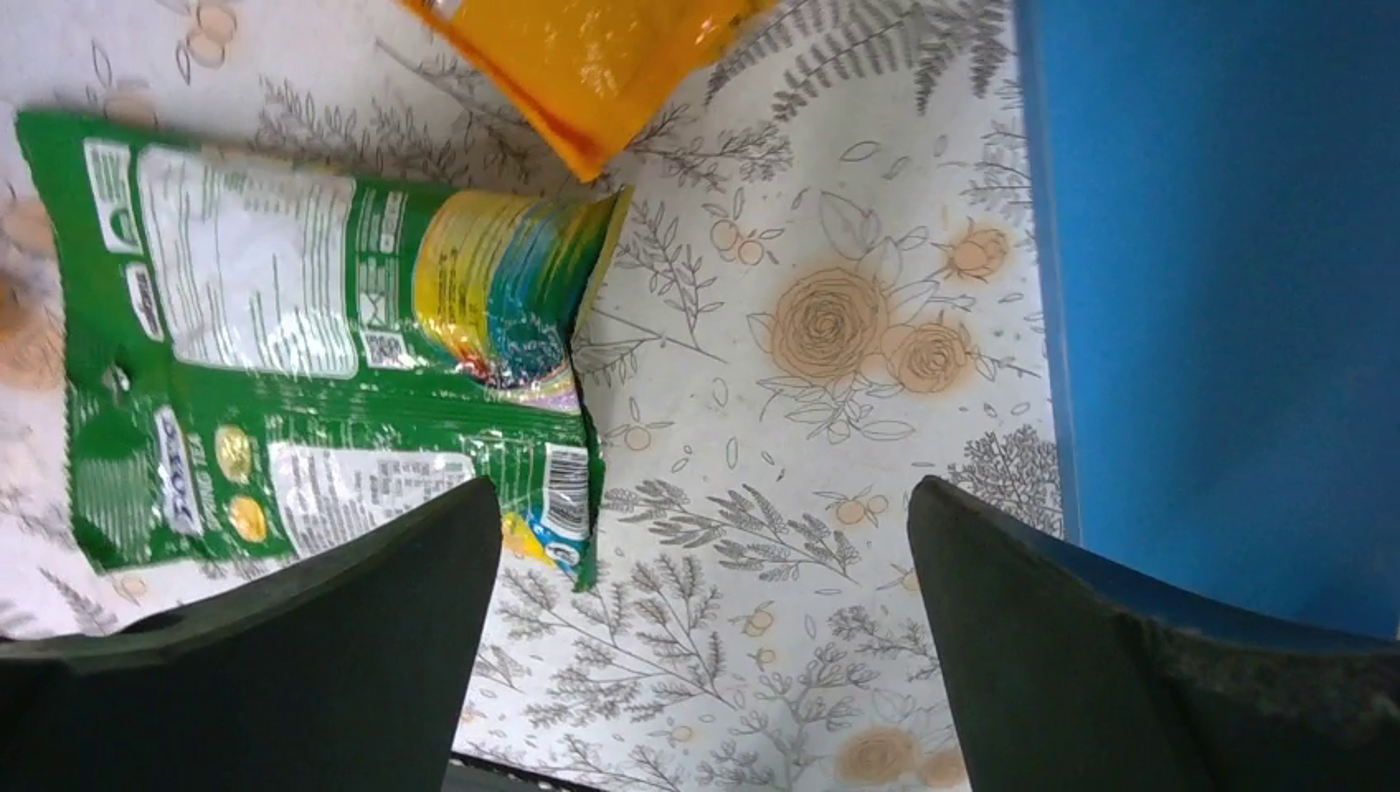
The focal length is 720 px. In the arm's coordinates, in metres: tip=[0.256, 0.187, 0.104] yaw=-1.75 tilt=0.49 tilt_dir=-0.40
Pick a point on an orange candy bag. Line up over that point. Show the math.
Orange candy bag: at (585, 58)
Spot straight below the gripper: (670, 344)
Gap right in the image ≈ -0.020 m
Gap up in the image ≈ 0.084 m
Image right, in the arm's axes = (cos(yaw), sin(yaw)) = (cos(-1.75), sin(-1.75)) = (-0.178, -0.984)
Image up, in the arm's axes = (-sin(yaw), cos(yaw)) = (0.984, -0.178)
Move = gap right × image right + gap up × image up = -0.020 × (-0.178, -0.984) + 0.084 × (0.984, -0.178) = (0.086, 0.005) m
New position = tip + move = (0.256, 0.187) + (0.086, 0.005) = (0.342, 0.192) m
Distance to move = √(0.086² + 0.005²) = 0.086 m
Lined up before moving (within 0.02 m)? 0.086 ≥ 0.02, so no
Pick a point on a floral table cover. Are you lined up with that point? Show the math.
Floral table cover: at (809, 353)
Spot straight below the gripper: (670, 344)
Gap right in the image ≈ 0.048 m
Gap up in the image ≈ -0.006 m
Image right, in the arm's axes = (cos(yaw), sin(yaw)) = (cos(-1.75), sin(-1.75)) = (-0.178, -0.984)
Image up, in the arm's axes = (-sin(yaw), cos(yaw)) = (0.984, -0.178)
Move = gap right × image right + gap up × image up = 0.048 × (-0.178, -0.984) + (-0.006) × (0.984, -0.178) = (-0.014, -0.046) m
New position = tip + move = (0.256, 0.187) + (-0.014, -0.046) = (0.242, 0.141) m
Distance to move = √((-0.014)² + (-0.046)²) = 0.048 m
Lined up (within 0.02 m)? 0.048 ≥ 0.02, so no
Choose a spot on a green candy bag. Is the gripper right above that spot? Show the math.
Green candy bag: at (322, 317)
Spot straight below the gripper: (670, 344)
Gap right in the image ≈ -0.096 m
Gap up in the image ≈ 0.022 m
Image right, in the arm's axes = (cos(yaw), sin(yaw)) = (cos(-1.75), sin(-1.75)) = (-0.178, -0.984)
Image up, in the arm's axes = (-sin(yaw), cos(yaw)) = (0.984, -0.178)
Move = gap right × image right + gap up × image up = -0.096 × (-0.178, -0.984) + 0.022 × (0.984, -0.178) = (0.039, 0.091) m
New position = tip + move = (0.256, 0.187) + (0.039, 0.091) = (0.295, 0.278) m
Distance to move = √(0.039² + 0.091²) = 0.099 m
Lined up (within 0.02 m)? 0.099 ≥ 0.02, so no
